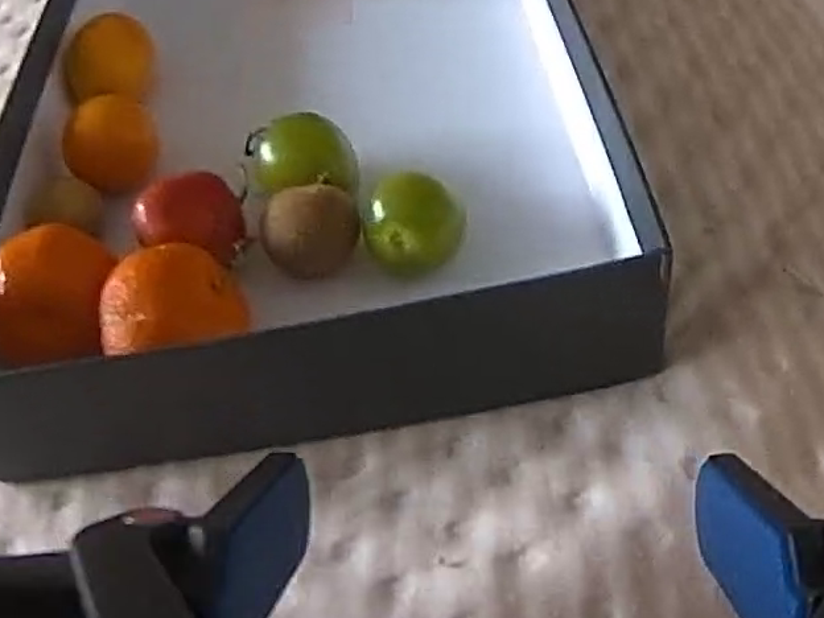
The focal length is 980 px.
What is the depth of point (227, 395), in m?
0.207
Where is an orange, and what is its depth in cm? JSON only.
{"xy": [168, 296], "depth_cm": 21.6}
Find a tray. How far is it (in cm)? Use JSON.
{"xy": [454, 64], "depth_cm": 32.9}
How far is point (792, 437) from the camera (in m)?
0.206
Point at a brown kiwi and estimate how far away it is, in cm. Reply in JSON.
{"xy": [307, 230], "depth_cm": 25.0}
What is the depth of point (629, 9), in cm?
35.0
